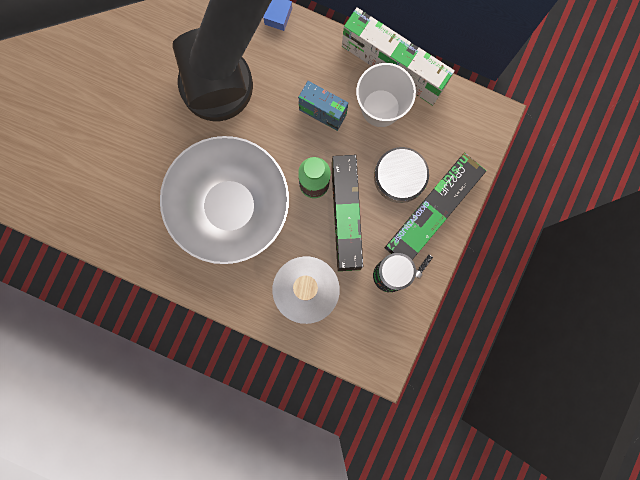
The estimated depth of the spot at (412, 242) from the camera is four feet.
Looking through the camera, the cup at (385, 94) is about five feet away.
The spot at (545, 242) sits seven feet from the camera.
